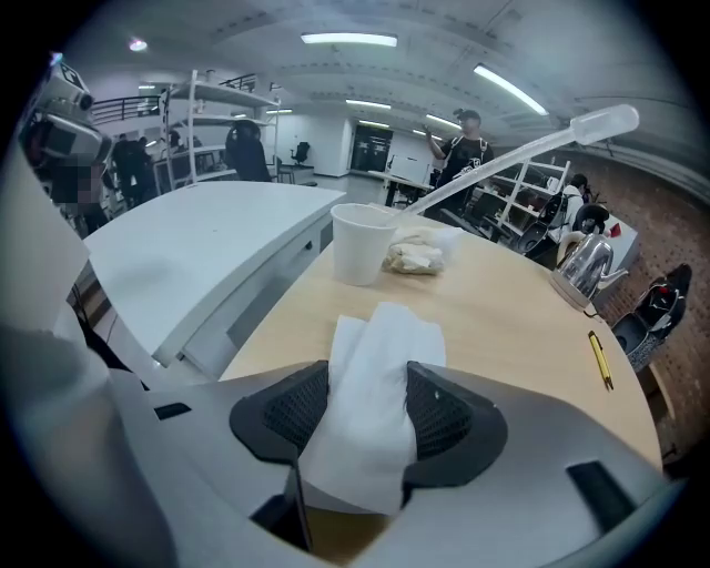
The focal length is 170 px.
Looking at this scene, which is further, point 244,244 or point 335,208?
point 244,244

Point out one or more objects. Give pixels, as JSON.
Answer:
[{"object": "person", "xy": [464, 139]}]

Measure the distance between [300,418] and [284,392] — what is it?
26 mm

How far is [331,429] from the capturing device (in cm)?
9.0

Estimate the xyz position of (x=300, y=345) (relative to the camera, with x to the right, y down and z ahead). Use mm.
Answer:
(-46, 47, 116)

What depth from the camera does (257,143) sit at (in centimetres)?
74.1

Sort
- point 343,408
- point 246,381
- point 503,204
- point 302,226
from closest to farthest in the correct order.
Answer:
point 246,381, point 343,408, point 302,226, point 503,204

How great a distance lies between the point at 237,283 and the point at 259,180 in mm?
1229

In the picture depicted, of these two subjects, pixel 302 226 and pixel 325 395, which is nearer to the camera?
pixel 325 395

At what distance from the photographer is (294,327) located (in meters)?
0.126

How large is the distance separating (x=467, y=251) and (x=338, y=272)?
0.295 meters

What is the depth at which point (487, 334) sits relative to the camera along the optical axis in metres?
0.153

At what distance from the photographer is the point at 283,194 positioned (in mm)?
414

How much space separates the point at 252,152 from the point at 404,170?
1.700 metres

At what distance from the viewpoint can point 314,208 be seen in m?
0.348

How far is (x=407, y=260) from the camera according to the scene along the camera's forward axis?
0.657 ft

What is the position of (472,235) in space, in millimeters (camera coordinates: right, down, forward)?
(320, -137, 432)

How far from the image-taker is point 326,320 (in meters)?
0.138
